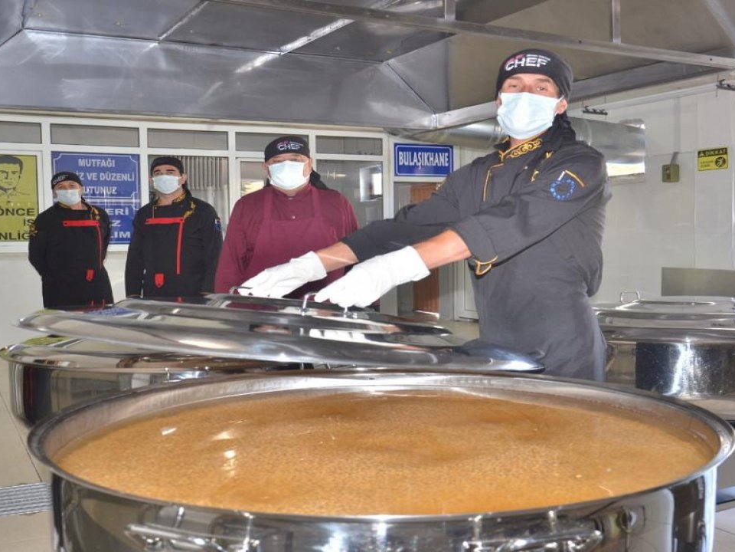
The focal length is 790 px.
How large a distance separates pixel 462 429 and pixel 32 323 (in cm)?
76

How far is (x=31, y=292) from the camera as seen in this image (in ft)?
27.1

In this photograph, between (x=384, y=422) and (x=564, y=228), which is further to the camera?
(x=564, y=228)

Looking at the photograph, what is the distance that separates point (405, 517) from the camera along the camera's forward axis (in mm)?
773

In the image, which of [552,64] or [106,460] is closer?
[106,460]

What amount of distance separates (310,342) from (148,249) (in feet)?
10.4

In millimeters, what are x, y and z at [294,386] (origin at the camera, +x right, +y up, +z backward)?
(-142, -214, -1543)

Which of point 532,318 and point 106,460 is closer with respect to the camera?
point 106,460

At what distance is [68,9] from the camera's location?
2040 millimetres

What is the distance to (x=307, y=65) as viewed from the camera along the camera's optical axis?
8.31 ft

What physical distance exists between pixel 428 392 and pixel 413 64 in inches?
61.4

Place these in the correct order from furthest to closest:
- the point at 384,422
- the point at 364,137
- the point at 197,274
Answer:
1. the point at 364,137
2. the point at 197,274
3. the point at 384,422

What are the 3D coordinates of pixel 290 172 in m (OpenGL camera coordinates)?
(-0.32, 0.43, -3.28)

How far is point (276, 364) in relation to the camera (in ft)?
5.85

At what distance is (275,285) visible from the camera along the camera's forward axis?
1.94 meters

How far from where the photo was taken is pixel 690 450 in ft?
3.86

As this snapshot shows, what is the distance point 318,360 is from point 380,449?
17 centimetres

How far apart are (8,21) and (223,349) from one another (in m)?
1.42

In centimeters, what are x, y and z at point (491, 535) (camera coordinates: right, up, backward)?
(13, -26, -80)

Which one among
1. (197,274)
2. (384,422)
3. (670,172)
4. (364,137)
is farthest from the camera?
(364,137)

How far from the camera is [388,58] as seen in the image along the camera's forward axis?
2738mm

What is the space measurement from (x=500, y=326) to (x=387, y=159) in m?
7.91

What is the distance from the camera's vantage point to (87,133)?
27.2 ft
